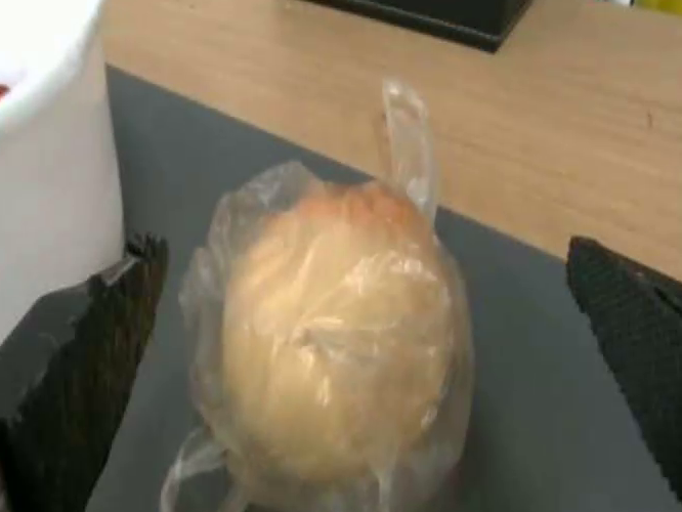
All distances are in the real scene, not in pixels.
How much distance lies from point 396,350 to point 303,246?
0.113 ft

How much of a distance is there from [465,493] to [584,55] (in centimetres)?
24.2

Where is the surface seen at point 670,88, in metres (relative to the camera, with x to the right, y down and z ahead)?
(0.186, -0.071, 0.282)

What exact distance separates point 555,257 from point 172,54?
0.263 m

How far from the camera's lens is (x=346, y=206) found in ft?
0.488

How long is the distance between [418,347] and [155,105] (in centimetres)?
22.0

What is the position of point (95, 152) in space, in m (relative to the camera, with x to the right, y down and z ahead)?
(-0.096, -0.031, 0.193)

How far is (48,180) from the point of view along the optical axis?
0.554ft

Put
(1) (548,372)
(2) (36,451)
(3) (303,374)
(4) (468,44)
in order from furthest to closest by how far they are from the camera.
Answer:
1. (4) (468,44)
2. (1) (548,372)
3. (3) (303,374)
4. (2) (36,451)

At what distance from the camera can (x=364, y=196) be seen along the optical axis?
6.02 inches

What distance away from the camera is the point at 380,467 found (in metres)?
0.138

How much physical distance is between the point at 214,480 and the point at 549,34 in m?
0.294

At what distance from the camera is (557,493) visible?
0.150 metres

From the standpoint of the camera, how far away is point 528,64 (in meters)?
0.305

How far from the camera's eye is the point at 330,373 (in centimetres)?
13.2

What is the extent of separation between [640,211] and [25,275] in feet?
0.818

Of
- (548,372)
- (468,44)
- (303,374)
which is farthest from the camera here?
(468,44)

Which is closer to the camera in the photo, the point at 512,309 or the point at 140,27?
the point at 512,309

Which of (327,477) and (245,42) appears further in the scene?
(245,42)

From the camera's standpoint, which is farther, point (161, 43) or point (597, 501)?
point (161, 43)

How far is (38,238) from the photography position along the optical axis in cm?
17.1

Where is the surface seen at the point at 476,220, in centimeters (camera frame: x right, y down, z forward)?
(6.0, -1.2, 22.1)

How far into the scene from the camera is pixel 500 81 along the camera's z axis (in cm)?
29.4
